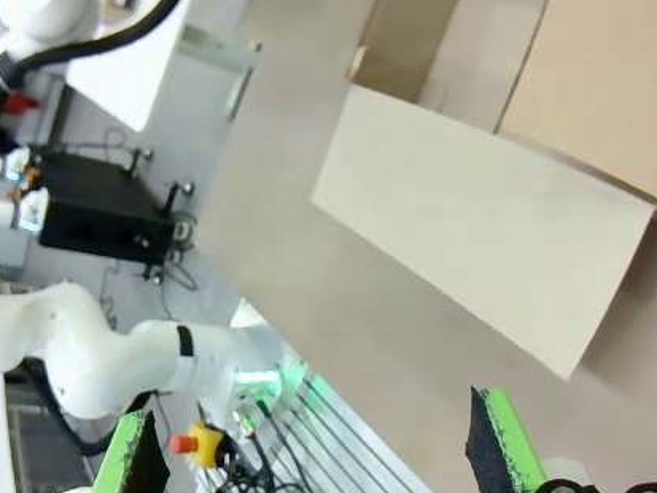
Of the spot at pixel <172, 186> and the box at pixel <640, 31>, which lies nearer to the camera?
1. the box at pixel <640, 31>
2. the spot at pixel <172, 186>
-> 1
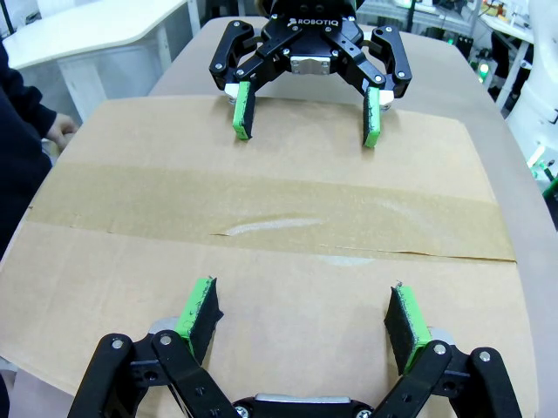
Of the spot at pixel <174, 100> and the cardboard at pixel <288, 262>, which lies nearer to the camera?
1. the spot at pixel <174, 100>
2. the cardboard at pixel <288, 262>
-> 2
